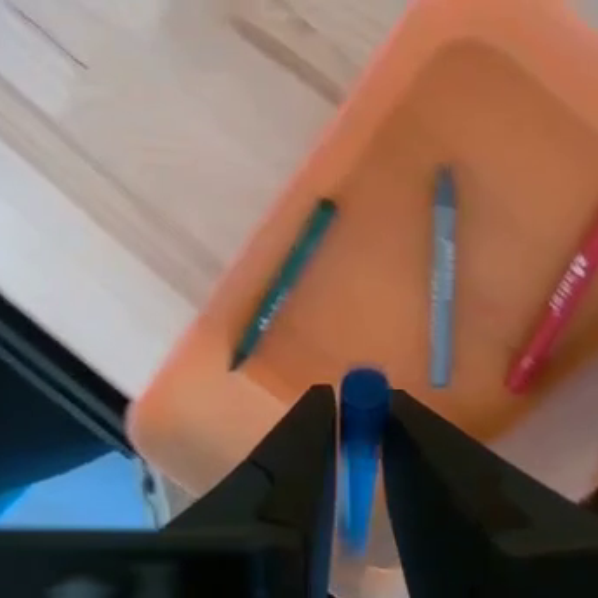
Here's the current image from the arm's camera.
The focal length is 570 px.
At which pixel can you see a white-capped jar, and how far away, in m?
white-capped jar not visible
